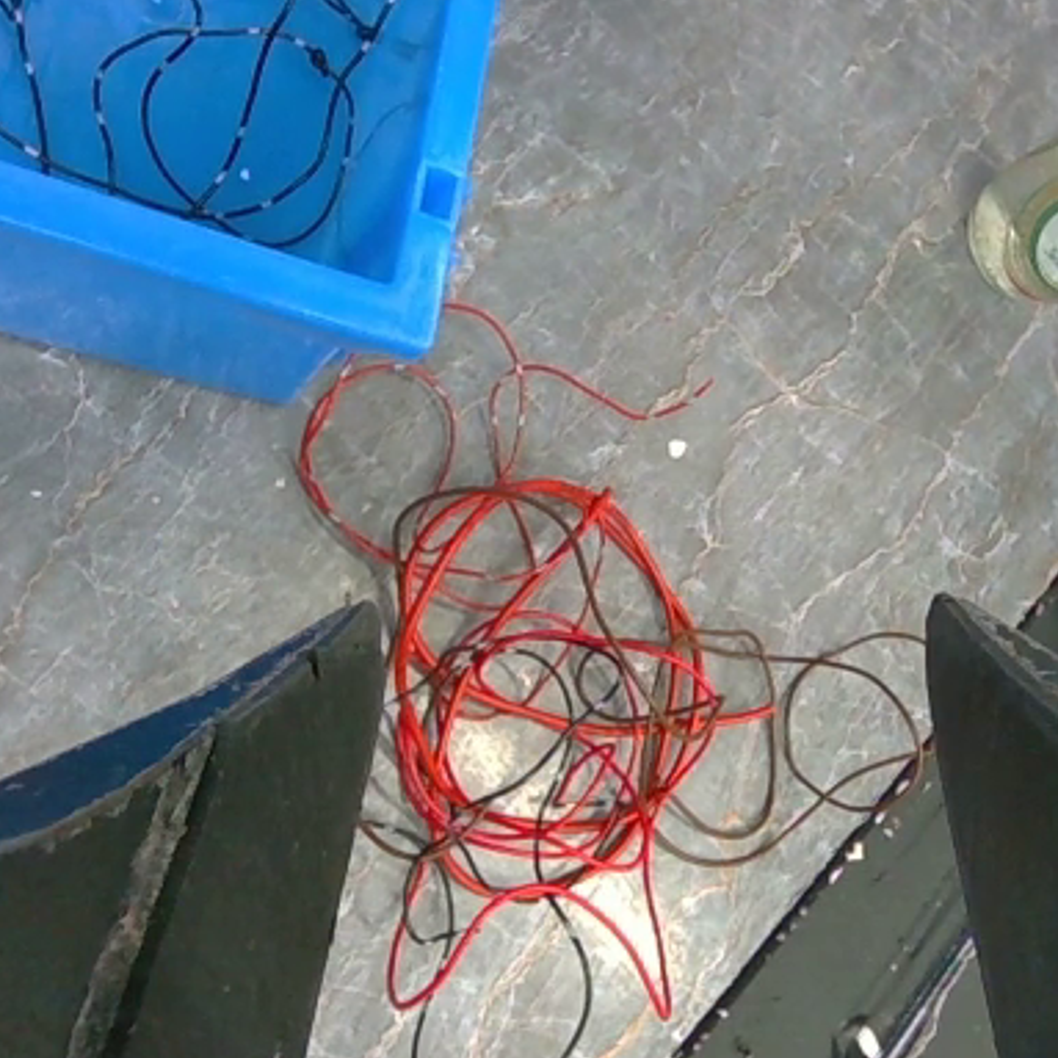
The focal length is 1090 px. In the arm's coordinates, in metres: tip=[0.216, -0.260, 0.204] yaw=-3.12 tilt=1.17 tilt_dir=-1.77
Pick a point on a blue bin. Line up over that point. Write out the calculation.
Blue bin: at (277, 308)
Spot straight below the gripper: (348, 702)
Error right in the image: about -0.042 m
Error up in the image: about 0.071 m
Image right, in the arm's axes = (cos(yaw), sin(yaw)) = (cos(-3.12), sin(-3.12)) = (-1.000, -0.022)
Image up, in the arm's axes = (-sin(yaw), cos(yaw)) = (0.022, -1.000)
Move = error right * image right + error up * image up = -0.042 * (-1.000, -0.022) + 0.071 * (0.022, -1.000) = (0.044, -0.070) m
Goal = tip + move = (0.216, -0.260) + (0.044, -0.070) = (0.260, -0.330) m
Distance to move = sqrt(0.044^2 + (-0.070)^2) = 0.083 m
Lined up before moving (within 0.02 m)? 0.083 >= 0.02, so no
